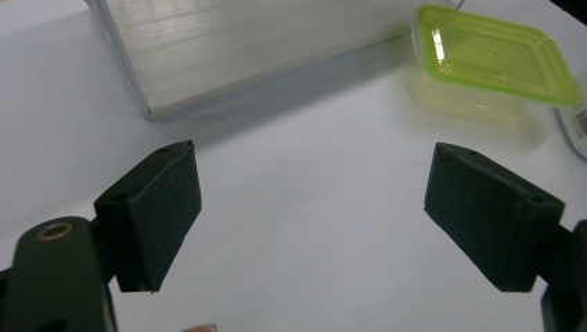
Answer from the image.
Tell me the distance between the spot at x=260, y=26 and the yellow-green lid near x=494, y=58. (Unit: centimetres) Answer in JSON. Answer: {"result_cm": 23.1}
